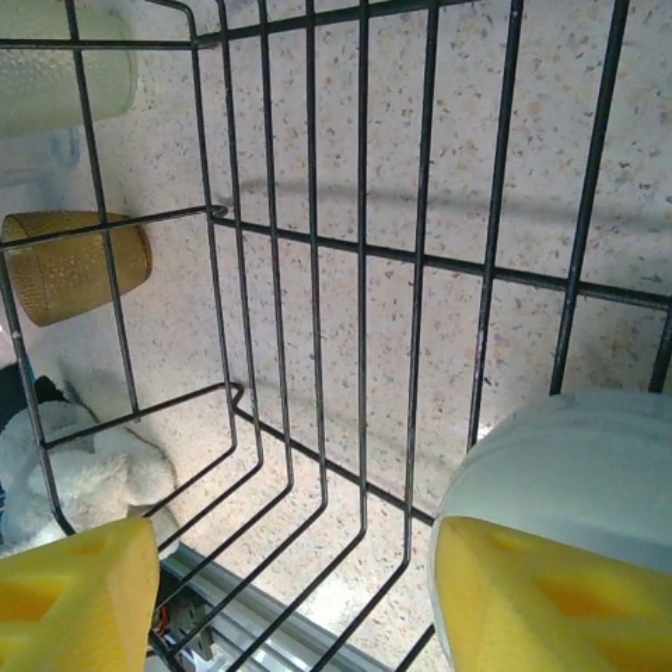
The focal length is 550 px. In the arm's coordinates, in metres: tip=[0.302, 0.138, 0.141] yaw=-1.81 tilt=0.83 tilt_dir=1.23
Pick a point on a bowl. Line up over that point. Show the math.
Bowl: pixel (601, 462)
Where the gripper would land: (563, 364)
Offset right in the picture: about 0.023 m
Offset up in the picture: about -0.009 m
Picture right, in the arm's axes = (cos(yaw), sin(yaw)) = (cos(-1.81), sin(-1.81)) = (-0.237, -0.972)
Picture up, in the arm's axes = (-sin(yaw), cos(yaw)) = (0.972, -0.237)
Move = offset right * picture right + offset up * picture up = 0.023 * (-0.237, -0.972) + (-0.009) * (0.972, -0.237) = (-0.014, -0.020) m
Target = tip + move = (0.302, 0.138) + (-0.014, -0.020) = (0.288, 0.118) m
Length of the move = sqrt((-0.014)^2 + (-0.020)^2) = 0.024 m
Lined up before the move (within 0.02 m)? 0.024 >= 0.02, so no
